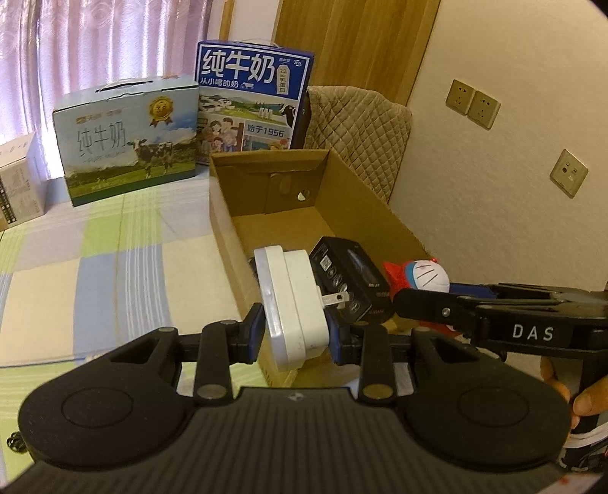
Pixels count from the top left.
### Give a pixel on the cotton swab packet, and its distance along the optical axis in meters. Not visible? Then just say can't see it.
can't see it

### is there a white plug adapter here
Yes

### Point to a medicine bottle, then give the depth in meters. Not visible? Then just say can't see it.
can't see it

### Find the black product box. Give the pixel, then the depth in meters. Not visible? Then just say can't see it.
(350, 281), 0.360 m

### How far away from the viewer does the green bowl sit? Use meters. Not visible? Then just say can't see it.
can't see it

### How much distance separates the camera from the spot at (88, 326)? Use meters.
I'd say 0.288 m.

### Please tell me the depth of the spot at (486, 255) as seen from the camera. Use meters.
About 0.696 m.

